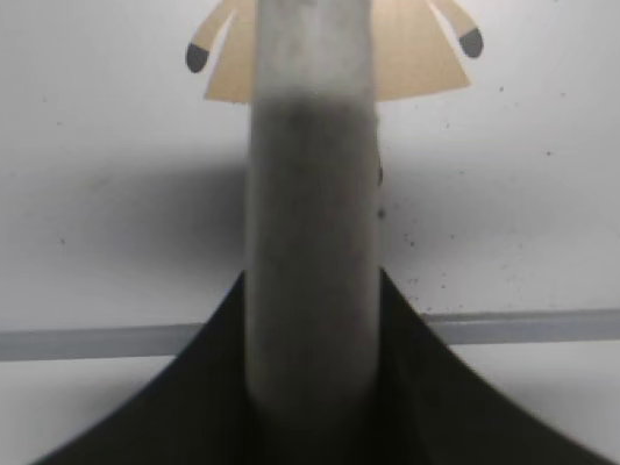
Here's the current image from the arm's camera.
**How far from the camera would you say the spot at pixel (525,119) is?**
Approx. 0.129 m

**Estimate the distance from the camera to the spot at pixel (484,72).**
Approx. 0.127 m

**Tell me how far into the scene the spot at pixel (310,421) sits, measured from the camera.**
Approx. 0.084 m

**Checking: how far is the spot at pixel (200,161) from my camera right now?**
Approx. 0.137 m

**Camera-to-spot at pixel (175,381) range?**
Approx. 0.079 m

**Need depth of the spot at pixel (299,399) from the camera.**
Approx. 0.084 m

